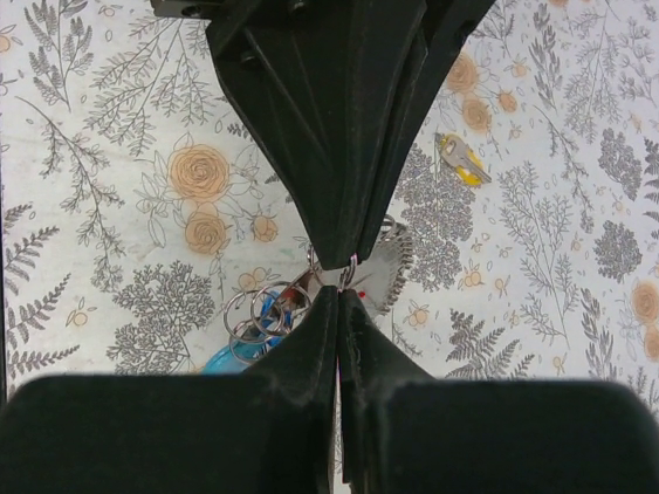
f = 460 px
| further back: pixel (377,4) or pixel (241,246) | Pixel (241,246) |
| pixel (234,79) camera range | 0.147m |
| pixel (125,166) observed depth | 0.293m |
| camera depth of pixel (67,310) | 0.273m |
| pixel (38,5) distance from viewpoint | 0.287m |
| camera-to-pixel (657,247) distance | 0.446m |
